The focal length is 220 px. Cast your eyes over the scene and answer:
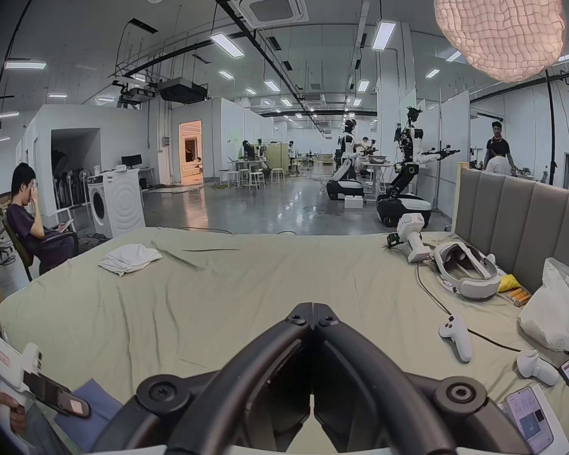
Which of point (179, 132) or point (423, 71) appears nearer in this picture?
point (423, 71)

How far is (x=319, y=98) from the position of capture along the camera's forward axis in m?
6.519

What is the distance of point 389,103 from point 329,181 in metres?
3.137

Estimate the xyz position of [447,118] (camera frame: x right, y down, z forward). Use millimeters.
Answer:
(2298, -1551, 2192)

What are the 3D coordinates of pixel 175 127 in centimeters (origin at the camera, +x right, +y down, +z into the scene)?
(-407.4, -349.9, 669.5)

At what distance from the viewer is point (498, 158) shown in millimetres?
1892

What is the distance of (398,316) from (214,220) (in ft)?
10.159

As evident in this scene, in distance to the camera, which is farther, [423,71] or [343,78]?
[343,78]

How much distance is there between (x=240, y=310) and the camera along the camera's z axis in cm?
55.1

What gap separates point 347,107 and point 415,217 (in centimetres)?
708.4

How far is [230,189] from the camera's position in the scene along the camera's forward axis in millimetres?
5635

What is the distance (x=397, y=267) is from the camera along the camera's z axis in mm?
701

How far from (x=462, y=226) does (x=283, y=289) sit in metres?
0.912

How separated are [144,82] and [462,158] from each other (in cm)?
842.3

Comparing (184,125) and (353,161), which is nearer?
(353,161)

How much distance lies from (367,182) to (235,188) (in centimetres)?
343.7

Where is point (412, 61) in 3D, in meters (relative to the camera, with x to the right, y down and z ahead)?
(3.396, -4.600, 3.998)

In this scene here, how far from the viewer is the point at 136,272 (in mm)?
726

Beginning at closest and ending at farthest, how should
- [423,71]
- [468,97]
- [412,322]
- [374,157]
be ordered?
[412,322], [468,97], [374,157], [423,71]

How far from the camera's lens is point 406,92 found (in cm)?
438.5

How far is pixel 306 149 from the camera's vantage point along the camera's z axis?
21.848 ft

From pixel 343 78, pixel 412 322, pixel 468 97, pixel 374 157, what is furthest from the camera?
pixel 343 78

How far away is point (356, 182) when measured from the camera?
12.590 feet
